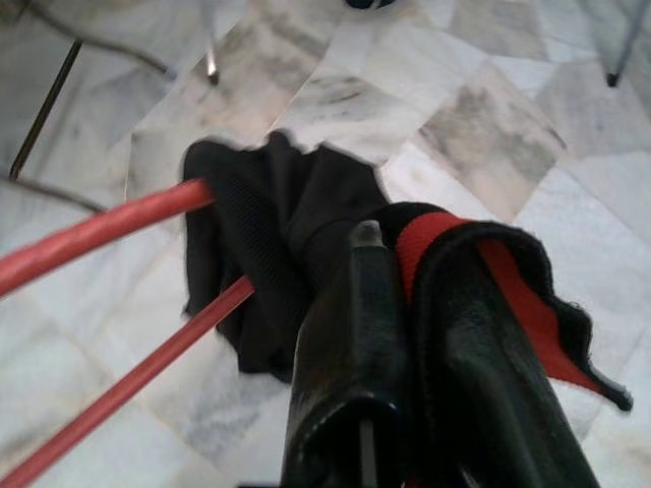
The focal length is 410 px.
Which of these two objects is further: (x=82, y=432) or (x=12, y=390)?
(x=12, y=390)

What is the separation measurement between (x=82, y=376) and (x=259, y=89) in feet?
2.574

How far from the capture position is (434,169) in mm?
971

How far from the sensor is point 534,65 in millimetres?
1120

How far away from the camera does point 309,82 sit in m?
1.099

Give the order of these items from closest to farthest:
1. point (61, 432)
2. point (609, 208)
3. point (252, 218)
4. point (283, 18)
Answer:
point (252, 218) → point (61, 432) → point (609, 208) → point (283, 18)

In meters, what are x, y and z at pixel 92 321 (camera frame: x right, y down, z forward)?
(-0.477, 0.172, 0.834)

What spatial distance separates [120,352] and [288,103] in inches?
27.69

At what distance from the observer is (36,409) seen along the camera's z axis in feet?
2.544

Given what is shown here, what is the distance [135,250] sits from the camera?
2.920ft

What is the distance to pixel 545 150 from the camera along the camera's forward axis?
992 mm

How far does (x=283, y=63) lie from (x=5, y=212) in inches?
30.55

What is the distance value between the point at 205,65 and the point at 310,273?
1.180 metres

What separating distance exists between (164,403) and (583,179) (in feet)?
3.364

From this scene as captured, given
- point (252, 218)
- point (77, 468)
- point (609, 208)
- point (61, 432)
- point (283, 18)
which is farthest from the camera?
point (283, 18)

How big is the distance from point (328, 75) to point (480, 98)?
1.334ft

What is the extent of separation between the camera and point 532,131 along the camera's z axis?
40.03 inches

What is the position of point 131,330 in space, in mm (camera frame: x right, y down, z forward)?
(-390, 187, 823)

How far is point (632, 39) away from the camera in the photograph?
101.2 cm

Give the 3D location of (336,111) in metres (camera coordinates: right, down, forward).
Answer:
(0.027, -0.324, 1.051)

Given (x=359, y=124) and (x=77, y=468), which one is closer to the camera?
(x=77, y=468)

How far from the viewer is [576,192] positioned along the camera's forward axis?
3.085 ft
